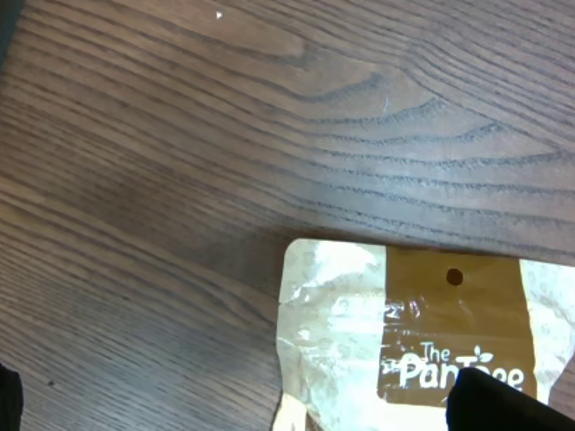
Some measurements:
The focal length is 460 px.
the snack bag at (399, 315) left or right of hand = right
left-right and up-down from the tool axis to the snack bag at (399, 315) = right 7 centimeters; down 4 centimeters
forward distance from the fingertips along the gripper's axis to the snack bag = 8 centimeters
